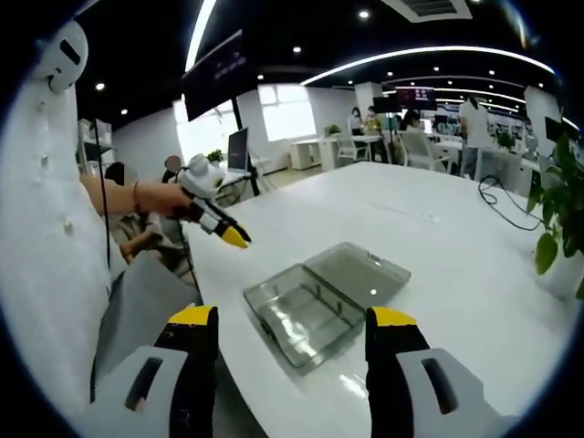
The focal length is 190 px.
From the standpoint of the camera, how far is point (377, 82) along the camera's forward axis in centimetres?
440.0

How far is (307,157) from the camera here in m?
4.878

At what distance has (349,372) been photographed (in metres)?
0.183

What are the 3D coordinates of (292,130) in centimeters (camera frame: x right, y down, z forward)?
(-1.3, -268.8, 512.3)

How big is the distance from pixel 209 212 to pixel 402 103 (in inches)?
114.54

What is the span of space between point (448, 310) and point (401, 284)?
10.1 cm

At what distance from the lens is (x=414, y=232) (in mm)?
423

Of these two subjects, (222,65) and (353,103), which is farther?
(353,103)

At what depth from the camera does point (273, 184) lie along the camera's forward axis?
4.054m

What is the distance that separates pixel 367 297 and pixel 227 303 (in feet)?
0.838

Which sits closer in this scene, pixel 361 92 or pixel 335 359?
pixel 335 359

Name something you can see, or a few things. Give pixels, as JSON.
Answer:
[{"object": "open clear plastic box", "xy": [319, 297]}]

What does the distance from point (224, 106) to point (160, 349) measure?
534.7 centimetres

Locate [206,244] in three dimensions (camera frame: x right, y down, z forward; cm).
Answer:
(-28.0, 6.8, 58.1)

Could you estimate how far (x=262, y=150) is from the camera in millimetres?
4898

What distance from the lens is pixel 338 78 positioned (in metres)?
4.518

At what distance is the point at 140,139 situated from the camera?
3384 mm

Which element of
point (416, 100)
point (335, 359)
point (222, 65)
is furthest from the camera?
point (416, 100)
